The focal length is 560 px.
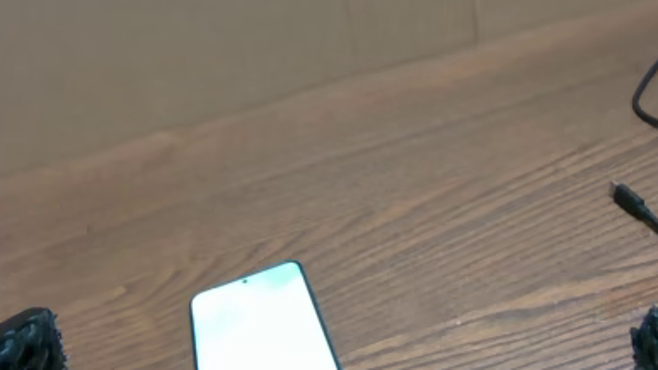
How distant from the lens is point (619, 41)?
1.861 feet

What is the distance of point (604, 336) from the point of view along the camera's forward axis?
11.24 inches

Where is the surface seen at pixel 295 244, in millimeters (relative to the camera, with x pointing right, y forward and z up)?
(-23, 399, -42)

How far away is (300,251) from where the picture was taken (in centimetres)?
39.0

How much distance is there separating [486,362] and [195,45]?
436 millimetres

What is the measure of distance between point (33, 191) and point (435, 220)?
0.403 meters

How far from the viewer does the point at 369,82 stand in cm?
60.9

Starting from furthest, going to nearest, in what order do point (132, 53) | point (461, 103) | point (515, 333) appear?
1. point (132, 53)
2. point (461, 103)
3. point (515, 333)

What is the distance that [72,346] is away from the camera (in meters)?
0.088

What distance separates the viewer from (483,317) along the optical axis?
1.018 feet

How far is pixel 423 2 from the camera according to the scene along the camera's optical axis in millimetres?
610

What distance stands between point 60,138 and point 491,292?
0.481 metres

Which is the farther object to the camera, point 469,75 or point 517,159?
point 469,75

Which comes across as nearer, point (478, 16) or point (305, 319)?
point (305, 319)

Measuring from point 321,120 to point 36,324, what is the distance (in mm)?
481

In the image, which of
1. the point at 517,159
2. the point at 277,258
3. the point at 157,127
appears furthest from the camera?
the point at 157,127

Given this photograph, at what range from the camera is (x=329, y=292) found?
353mm

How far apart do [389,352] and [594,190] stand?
0.617 ft

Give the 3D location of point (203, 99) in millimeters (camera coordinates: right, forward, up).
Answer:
(-138, 607, 94)

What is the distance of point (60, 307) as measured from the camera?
0.393m

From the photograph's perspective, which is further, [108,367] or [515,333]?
[108,367]

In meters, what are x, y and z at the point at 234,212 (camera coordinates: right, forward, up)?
(-0.076, 0.448, -0.021)

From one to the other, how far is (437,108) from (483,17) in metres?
0.180
